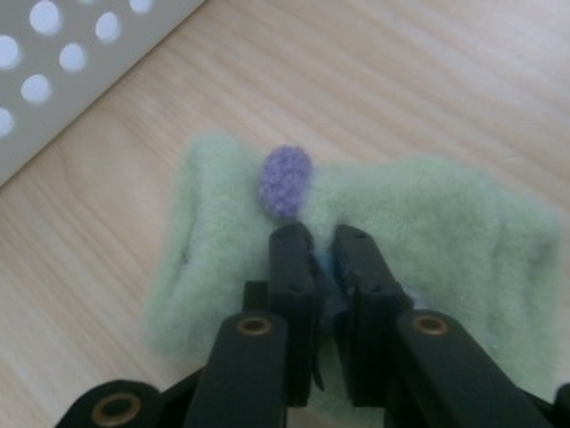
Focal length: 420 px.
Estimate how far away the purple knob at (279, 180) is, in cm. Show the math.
Physical size ≈ 1.4 cm
Edge pixels: (259, 174), (305, 189)
Size in pixels = √((305 - 259)² + (189 - 174)²) = 48 px
Distance = focal length × physical size / size in pixels = 420 × 1.4 / 48 = 12.2 cm
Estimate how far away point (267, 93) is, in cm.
15.0
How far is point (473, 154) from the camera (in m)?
0.138
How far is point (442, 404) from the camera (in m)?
0.054
